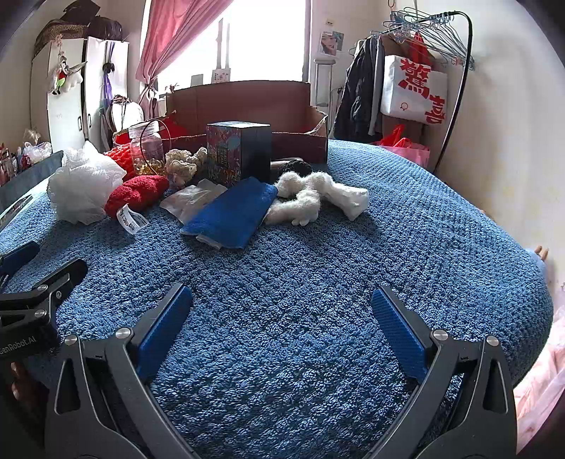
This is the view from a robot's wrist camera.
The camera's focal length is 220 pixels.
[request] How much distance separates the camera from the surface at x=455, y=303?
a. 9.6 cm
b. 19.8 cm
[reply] a
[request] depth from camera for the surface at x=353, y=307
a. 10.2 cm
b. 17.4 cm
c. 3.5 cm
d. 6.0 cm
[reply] a
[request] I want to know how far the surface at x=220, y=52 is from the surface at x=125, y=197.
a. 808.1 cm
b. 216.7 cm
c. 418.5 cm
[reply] b
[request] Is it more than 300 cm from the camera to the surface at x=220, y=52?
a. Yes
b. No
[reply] b
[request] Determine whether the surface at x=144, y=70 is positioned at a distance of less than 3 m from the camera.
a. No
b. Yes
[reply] b
